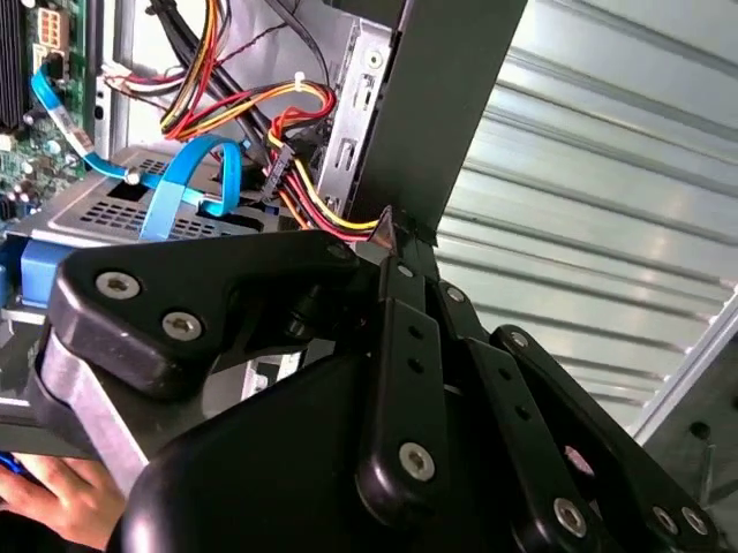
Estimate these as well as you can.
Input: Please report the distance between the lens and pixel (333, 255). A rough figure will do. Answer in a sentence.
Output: The z-distance from the camera to pixel (333, 255) is 11 centimetres.
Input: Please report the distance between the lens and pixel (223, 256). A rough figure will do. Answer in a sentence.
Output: The z-distance from the camera to pixel (223, 256) is 9 centimetres.
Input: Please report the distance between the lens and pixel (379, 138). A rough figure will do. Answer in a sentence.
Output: The z-distance from the camera to pixel (379, 138) is 16 centimetres.
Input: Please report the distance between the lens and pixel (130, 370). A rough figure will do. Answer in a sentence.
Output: The z-distance from the camera to pixel (130, 370) is 7 centimetres.
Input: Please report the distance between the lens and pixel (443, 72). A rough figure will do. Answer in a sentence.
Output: The z-distance from the camera to pixel (443, 72) is 15 centimetres.
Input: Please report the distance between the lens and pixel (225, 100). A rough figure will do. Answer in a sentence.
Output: The z-distance from the camera to pixel (225, 100) is 24 centimetres.
